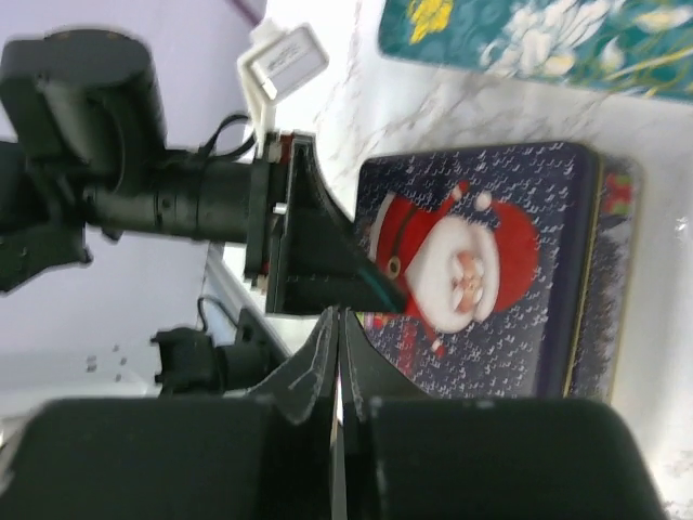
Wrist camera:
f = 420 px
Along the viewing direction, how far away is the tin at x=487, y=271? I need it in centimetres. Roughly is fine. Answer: 22 centimetres.
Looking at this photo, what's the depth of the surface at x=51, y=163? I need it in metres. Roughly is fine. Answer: 0.23 metres.
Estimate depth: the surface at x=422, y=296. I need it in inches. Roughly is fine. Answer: 10 inches.
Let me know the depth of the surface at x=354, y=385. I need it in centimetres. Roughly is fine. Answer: 8 centimetres.
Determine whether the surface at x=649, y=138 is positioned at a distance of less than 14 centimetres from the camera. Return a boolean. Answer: False
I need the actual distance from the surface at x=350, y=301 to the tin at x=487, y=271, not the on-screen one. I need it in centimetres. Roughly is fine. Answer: 8 centimetres.
